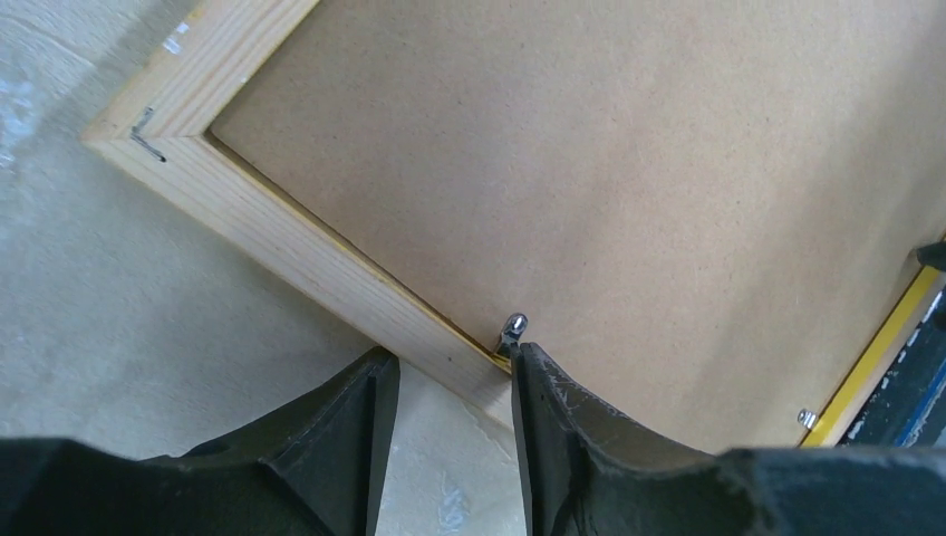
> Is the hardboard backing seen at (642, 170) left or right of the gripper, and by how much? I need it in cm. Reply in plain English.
Compared with the fingertips, the hardboard backing seen at (642, 170) sits off to the side by 7 cm to the right.
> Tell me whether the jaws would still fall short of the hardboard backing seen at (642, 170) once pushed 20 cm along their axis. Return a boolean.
false
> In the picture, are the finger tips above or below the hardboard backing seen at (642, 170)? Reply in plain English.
In the picture, the finger tips are below the hardboard backing seen at (642, 170).
